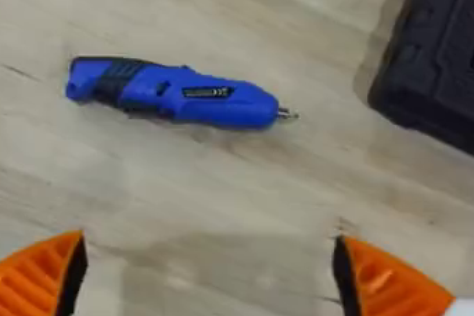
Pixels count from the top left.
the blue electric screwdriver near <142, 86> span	23.0 centimeters
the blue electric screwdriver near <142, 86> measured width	5.4 centimeters
